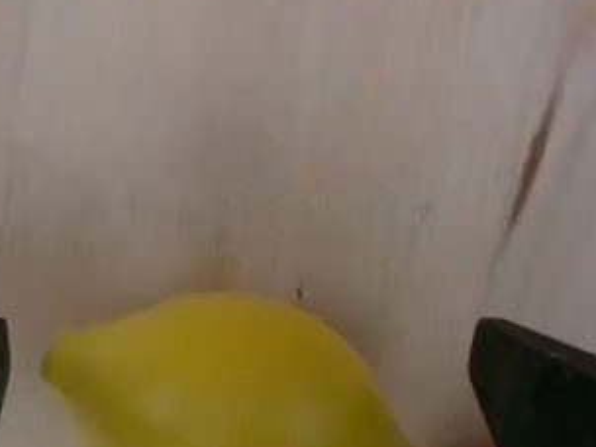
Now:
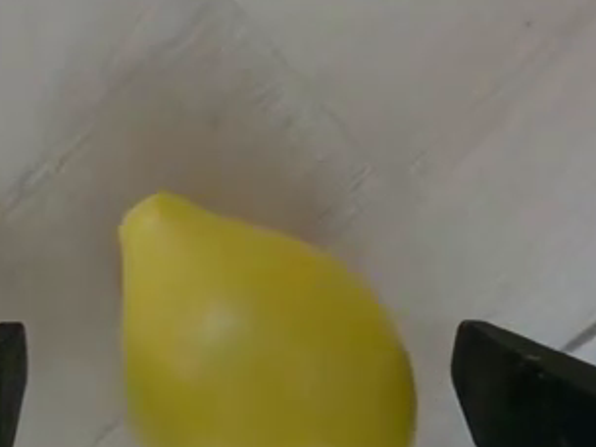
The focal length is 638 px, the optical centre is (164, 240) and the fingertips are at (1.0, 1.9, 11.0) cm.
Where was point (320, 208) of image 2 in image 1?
[213, 238]
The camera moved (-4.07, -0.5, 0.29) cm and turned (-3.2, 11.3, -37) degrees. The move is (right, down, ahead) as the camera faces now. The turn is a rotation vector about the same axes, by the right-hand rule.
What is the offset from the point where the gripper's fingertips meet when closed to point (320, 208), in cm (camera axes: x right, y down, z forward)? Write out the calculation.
Match in image 1: (213, 238)
Lens distortion: small
With the camera's turn undone = (213, 238) rotated by (3.2, -11.3, 37) degrees = (98, 195)
Parallax in x = 98 - 320 = -222 px
Pixels from centre = 98 - 164 = -66 px
Depth = (focal length * move right - pixels from centre * move ahead) / parallax = (638 * (-4.07) - (-66) * 0.29) / (-222) = (-2596.66 - (-19.14)) / (-222) = -2577.52 / (-222) = 11.6 cm
Right of the camera = (x - centre x) * depth / focal length = (320 - 164) * 11.6 / 638 = 2.8 cm
Down from the camera = (y - centre y) * depth / focal length = (208 - 240) * 11.6 / 638 = -0.6 cm
Offset = (right, down, depth) - fingertips = (2.8, -0.6, 11.6) - (1.0, 1.9, 11.0) = (1.8, -2.5, 0.6) cm
Is that point where the fingertips would close? no
